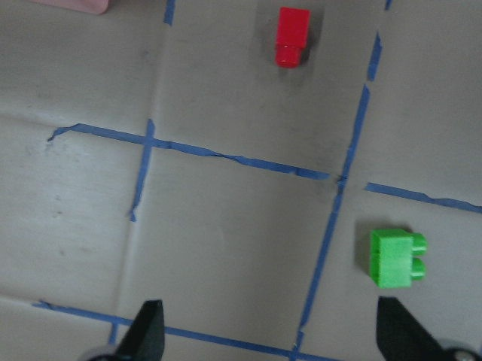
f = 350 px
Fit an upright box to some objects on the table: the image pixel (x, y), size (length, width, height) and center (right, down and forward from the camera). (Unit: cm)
red toy block: [293, 25], [5.7, 3.2, 3.2], [5.4, -15.3, 38.1] cm
green toy block: [393, 264], [6.5, 6.1, 3.2], [18.7, 9.0, 41.9] cm

